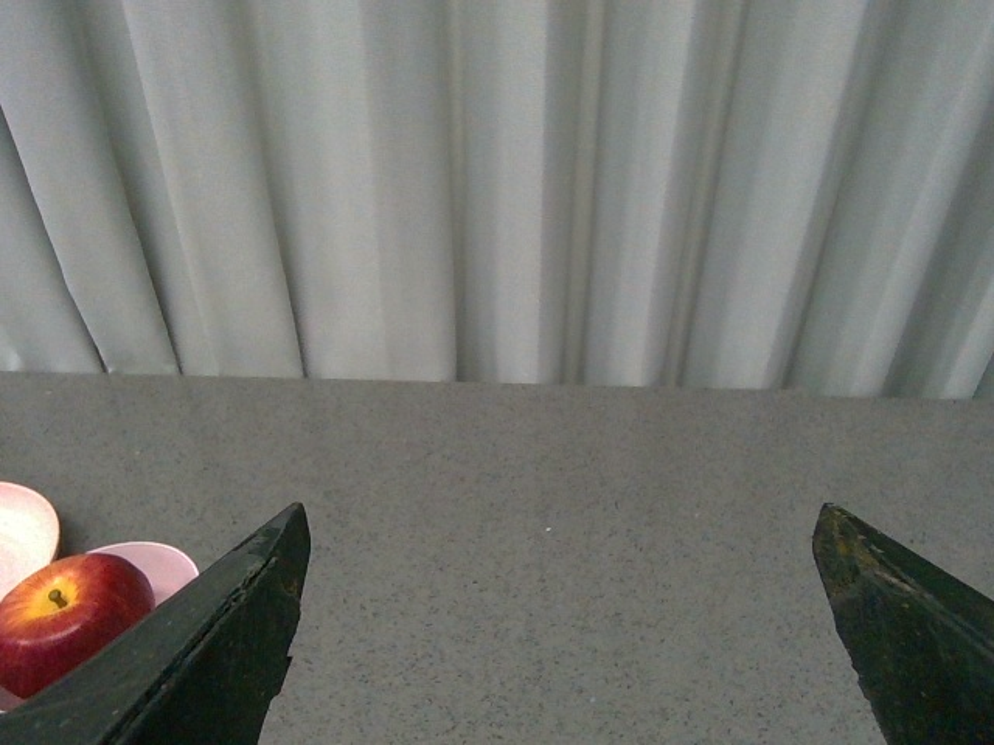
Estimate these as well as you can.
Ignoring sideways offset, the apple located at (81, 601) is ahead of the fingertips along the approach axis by 149 mm.
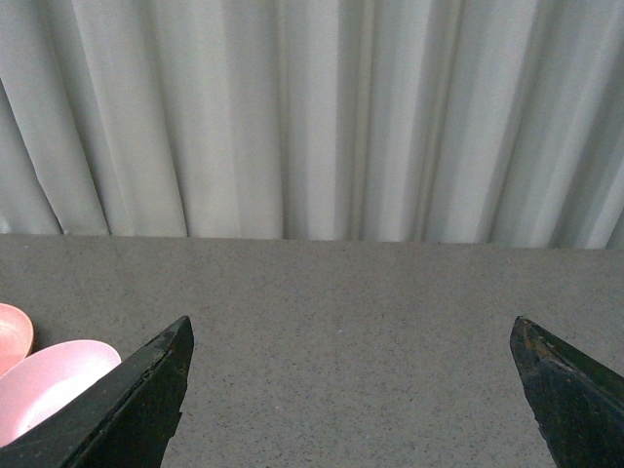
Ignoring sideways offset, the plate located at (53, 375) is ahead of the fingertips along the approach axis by 209 mm.
